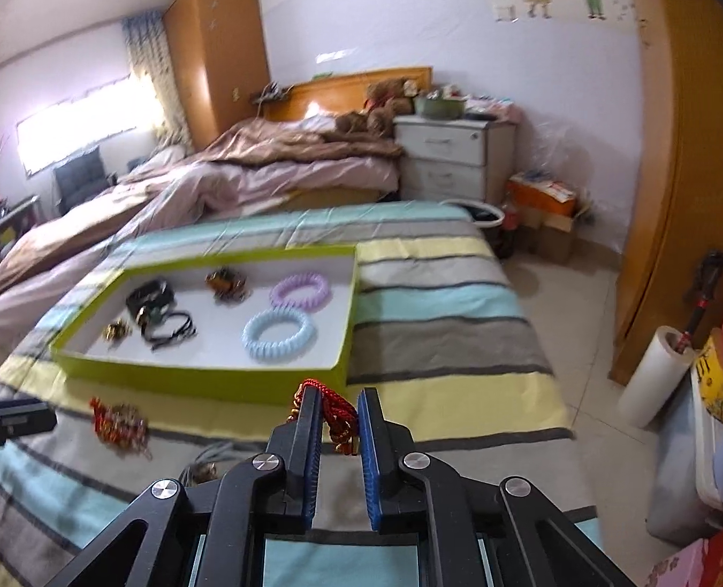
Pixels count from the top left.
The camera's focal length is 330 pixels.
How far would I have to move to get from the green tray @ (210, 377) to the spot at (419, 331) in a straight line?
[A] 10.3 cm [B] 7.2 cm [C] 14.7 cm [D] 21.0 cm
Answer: [C]
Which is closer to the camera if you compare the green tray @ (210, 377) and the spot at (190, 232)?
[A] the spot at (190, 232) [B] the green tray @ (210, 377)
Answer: [B]
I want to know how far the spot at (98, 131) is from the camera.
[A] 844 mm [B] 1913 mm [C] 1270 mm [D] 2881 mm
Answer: [B]
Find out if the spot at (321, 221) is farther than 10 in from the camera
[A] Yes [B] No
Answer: [A]
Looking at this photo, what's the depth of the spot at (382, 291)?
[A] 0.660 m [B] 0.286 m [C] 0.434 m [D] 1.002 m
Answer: [B]
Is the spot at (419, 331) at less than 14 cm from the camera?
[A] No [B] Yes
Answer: [A]
